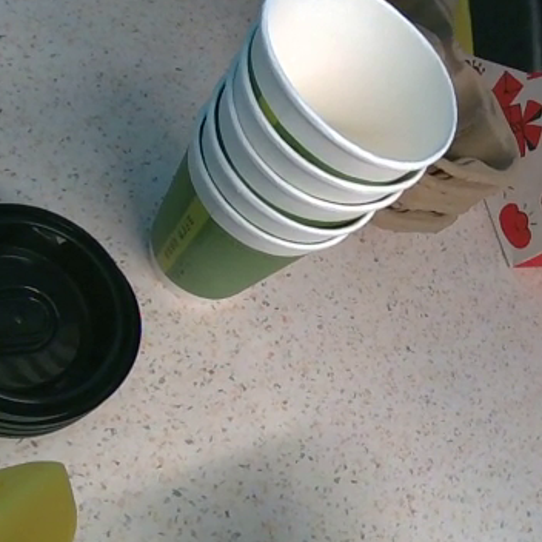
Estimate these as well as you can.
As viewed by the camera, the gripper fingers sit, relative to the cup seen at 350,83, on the left.
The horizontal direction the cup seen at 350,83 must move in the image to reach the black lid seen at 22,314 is left.
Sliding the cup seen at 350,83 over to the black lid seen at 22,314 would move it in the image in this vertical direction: down.
